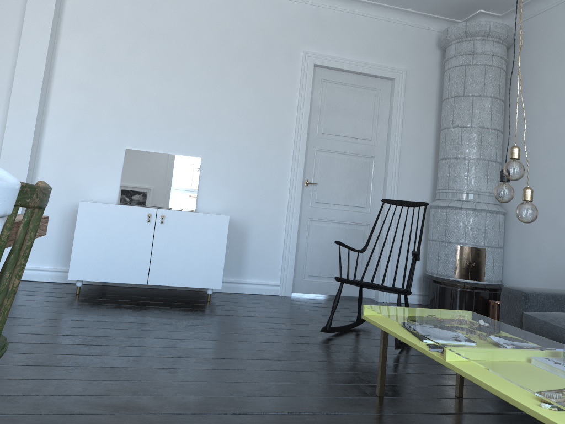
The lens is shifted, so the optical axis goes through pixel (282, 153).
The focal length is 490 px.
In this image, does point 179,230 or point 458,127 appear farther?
point 458,127

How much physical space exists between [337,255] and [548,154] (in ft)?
7.20

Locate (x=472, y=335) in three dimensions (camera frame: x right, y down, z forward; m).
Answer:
(2.99, 2.86, 7.65)

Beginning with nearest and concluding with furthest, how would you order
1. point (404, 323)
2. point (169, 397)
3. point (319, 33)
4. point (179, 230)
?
point (169, 397), point (179, 230), point (319, 33), point (404, 323)

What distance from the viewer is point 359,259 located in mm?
5037

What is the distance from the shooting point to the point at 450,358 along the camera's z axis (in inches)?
66.7

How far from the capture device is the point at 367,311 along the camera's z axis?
2362 mm

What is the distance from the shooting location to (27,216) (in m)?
1.05

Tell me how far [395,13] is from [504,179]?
12.5 feet

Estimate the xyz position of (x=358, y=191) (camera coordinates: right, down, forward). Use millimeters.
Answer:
(796, 391, 5099)

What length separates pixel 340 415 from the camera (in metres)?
2.01

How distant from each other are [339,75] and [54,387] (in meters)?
3.95

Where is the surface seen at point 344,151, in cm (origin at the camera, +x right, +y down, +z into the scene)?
(65, -3, 510)

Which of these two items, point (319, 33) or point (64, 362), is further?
point (319, 33)

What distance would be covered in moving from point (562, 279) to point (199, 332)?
10.1ft

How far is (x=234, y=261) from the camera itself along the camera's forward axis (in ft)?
15.3

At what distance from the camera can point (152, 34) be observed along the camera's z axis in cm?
465

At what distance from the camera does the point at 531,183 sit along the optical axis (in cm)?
459

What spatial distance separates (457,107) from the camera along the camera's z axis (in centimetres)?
487

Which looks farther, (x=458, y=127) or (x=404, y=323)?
(x=404, y=323)

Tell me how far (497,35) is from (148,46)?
342cm

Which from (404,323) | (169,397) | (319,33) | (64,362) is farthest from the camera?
(404,323)

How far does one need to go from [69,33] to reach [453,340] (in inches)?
272
